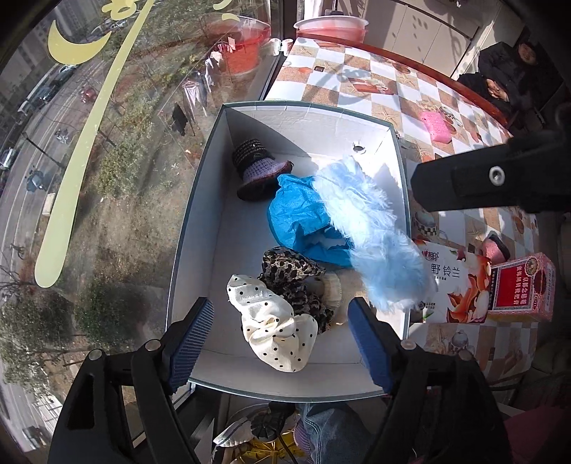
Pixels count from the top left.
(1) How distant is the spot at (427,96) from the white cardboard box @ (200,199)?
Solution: It comes to 22.0 in.
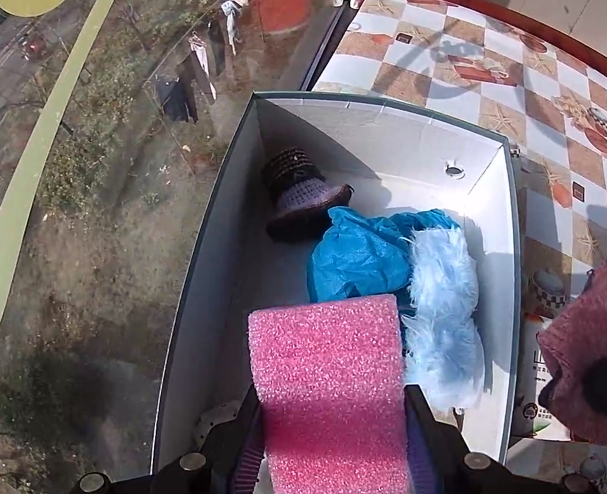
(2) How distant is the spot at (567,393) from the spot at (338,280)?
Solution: It comes to 6.9 in.
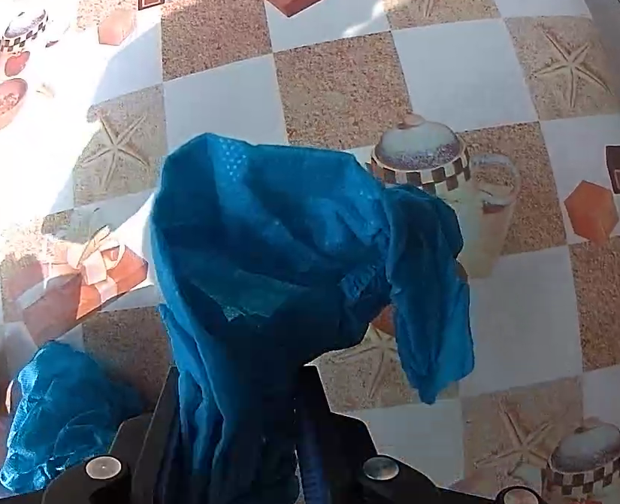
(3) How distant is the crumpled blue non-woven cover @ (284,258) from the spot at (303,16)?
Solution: It comes to 7.9 in.
